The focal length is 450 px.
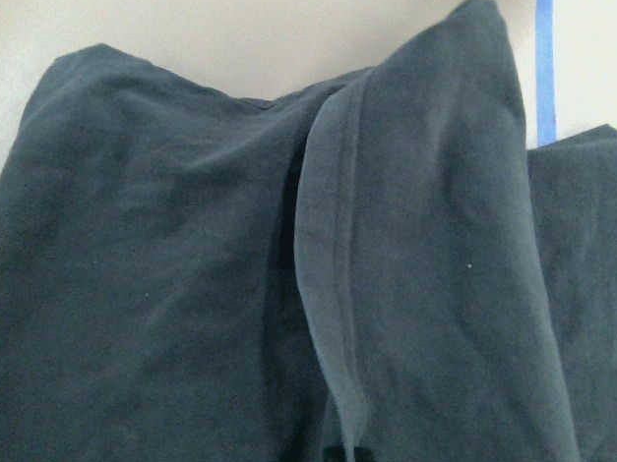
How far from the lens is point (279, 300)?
0.618ft

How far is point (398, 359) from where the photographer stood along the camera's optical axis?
0.542 feet

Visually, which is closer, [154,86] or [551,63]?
[154,86]

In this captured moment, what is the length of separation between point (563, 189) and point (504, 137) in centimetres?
6.4

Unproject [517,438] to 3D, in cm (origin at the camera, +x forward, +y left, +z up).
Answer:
(15.3, -7.0, -7.0)

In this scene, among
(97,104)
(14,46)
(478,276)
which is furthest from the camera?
(14,46)

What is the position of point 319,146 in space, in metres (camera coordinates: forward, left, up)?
(0.173, -0.004, 0.032)

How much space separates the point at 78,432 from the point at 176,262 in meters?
0.072

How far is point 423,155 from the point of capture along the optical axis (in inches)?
6.60

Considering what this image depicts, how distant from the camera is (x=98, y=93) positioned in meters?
0.214

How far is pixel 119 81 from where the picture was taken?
218 millimetres

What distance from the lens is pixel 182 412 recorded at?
17.1cm

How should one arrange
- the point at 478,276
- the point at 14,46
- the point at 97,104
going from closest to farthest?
the point at 478,276 → the point at 97,104 → the point at 14,46

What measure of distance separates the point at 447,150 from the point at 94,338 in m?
0.156

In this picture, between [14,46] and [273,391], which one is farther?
[14,46]

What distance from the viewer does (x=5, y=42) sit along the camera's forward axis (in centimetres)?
25.6

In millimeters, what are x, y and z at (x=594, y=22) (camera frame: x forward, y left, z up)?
(268, -170, 124)

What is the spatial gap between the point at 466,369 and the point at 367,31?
0.194 metres

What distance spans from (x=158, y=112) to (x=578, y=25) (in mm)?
245

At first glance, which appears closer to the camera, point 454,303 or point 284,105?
point 454,303

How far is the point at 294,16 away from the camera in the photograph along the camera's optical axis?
0.266 m

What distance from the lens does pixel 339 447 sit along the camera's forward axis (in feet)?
0.526

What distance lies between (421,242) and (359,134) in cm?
4.7
